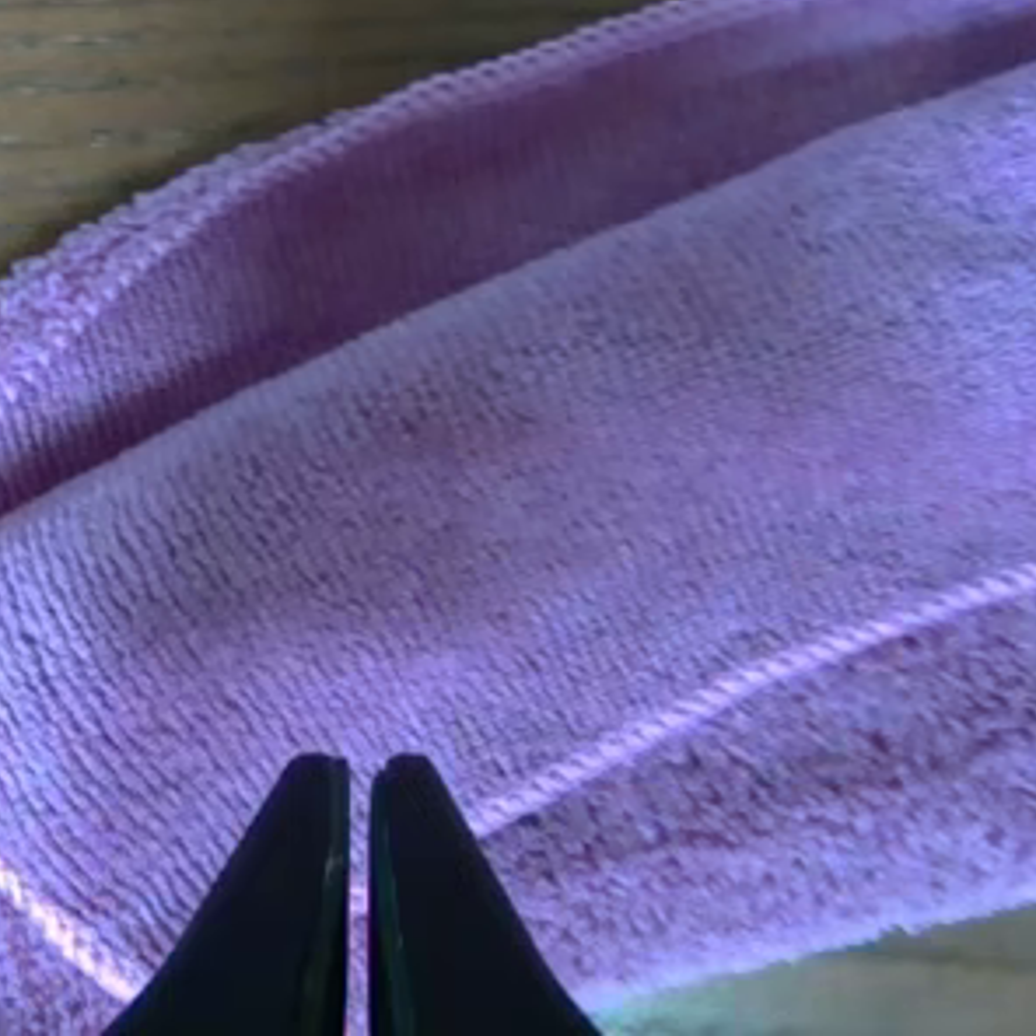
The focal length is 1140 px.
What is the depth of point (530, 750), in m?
0.14
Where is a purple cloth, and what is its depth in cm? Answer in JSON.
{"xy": [750, 428], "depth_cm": 14.3}
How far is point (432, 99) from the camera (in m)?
0.15
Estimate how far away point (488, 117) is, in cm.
14.7
